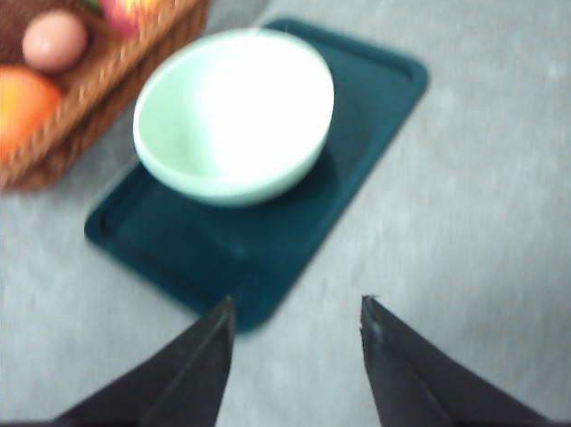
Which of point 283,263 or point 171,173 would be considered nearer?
point 171,173

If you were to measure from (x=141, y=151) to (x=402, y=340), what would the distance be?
21.1 centimetres

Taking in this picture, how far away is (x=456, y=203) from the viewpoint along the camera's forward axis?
28.4cm

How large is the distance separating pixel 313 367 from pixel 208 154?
0.555 feet

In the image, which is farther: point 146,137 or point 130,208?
point 130,208

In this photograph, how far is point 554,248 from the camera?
0.856ft

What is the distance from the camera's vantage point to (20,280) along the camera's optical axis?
305mm

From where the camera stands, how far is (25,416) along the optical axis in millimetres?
261

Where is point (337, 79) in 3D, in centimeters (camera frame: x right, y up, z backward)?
(4.3, 11.2, -34.4)

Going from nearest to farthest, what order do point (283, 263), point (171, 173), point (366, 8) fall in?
point (171, 173) → point (283, 263) → point (366, 8)

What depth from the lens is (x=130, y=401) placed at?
74 mm

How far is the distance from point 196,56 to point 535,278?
270 mm

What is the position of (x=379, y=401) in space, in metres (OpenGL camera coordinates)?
(0.024, -0.048, -0.104)

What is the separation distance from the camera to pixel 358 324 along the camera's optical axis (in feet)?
0.846

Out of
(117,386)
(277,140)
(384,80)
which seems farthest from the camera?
(384,80)

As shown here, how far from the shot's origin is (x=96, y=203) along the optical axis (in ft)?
1.065

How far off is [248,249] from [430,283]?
0.122 m

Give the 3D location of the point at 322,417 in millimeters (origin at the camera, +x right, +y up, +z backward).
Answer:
(21, -117, -238)

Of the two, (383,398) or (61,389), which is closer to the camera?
(383,398)

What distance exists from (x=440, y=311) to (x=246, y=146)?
7.10 inches

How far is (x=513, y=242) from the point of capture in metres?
0.266

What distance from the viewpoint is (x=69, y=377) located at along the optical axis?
26.9 centimetres

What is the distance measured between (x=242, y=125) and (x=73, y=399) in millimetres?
218
